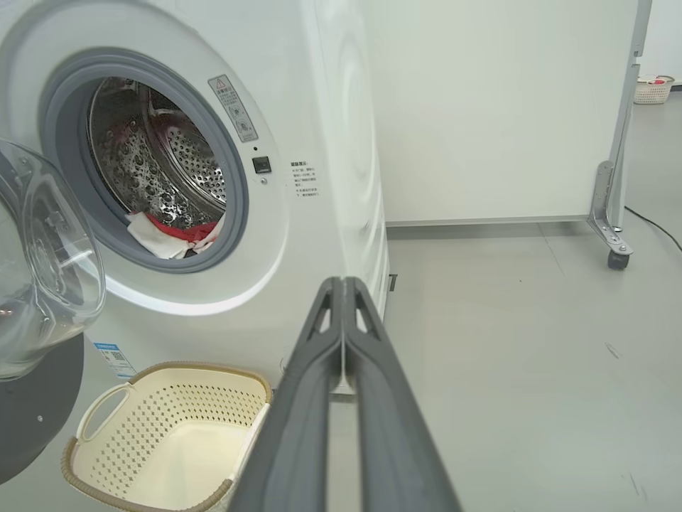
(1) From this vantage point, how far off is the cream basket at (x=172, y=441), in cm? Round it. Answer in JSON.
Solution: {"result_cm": 58}
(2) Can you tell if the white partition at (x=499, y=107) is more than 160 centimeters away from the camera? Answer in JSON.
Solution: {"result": false}
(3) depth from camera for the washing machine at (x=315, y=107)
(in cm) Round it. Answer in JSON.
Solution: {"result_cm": 36}
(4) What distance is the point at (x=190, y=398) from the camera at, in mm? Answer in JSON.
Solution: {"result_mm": 590}
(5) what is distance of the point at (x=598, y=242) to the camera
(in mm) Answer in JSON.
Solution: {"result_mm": 929}
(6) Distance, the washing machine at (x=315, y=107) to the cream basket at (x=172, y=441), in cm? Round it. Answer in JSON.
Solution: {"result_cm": 58}
